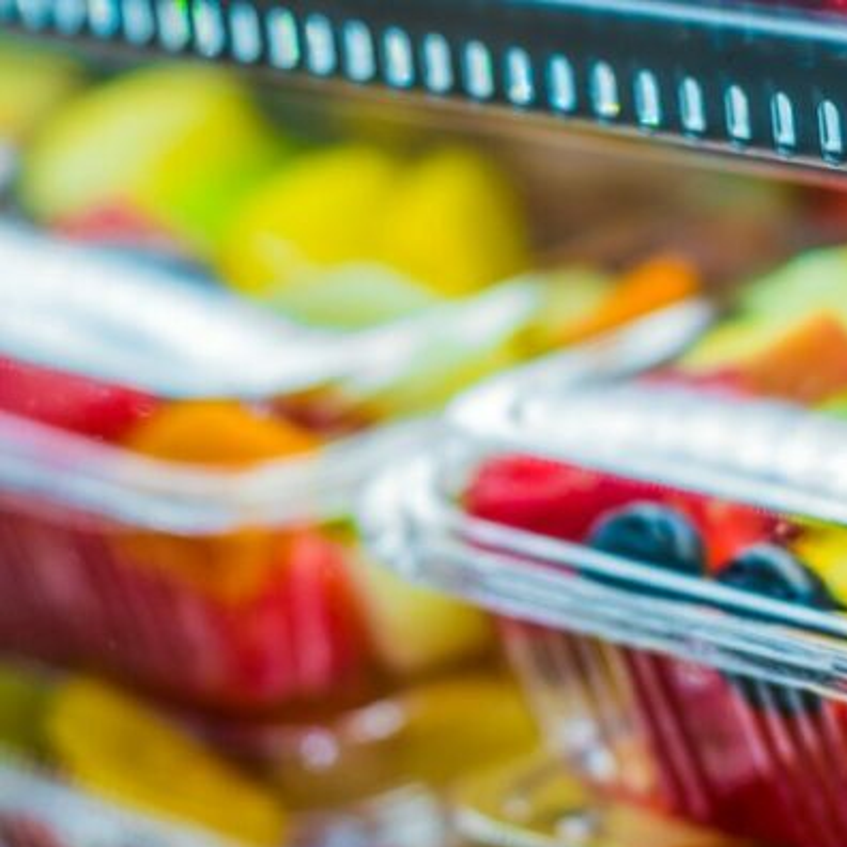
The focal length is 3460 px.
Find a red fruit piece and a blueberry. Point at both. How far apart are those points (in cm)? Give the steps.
Red fruit piece: pixel (548, 495), depth ≈ 39.0 cm
Blueberry: pixel (786, 589), depth ≈ 36.0 cm
Gap in the image plane ≈ 2.7 cm
Depth gap = 39.0 − 36.0 = 3.0 cm
Total distance = √(gap in the image plane² + depth gap²) = √(2.7² + 3.0²) = 4.0 cm
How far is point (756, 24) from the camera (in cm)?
32.9
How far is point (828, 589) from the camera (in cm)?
35.7
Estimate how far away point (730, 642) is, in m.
0.362
